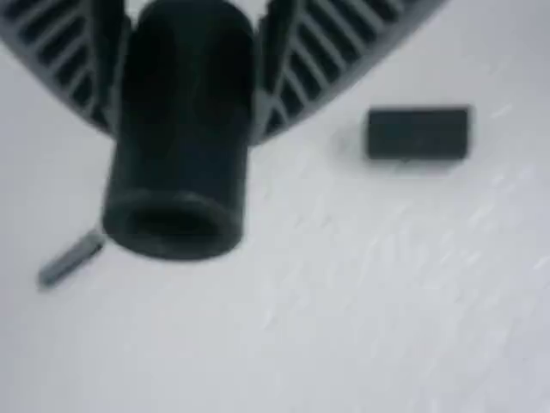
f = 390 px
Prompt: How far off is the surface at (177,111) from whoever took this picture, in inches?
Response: 3.0

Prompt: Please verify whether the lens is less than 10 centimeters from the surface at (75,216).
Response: no

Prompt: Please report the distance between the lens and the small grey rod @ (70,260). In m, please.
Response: 0.254

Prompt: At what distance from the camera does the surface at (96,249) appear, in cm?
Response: 25.7

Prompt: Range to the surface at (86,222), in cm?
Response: 25.5

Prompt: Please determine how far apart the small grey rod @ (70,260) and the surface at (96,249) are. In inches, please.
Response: 0.7

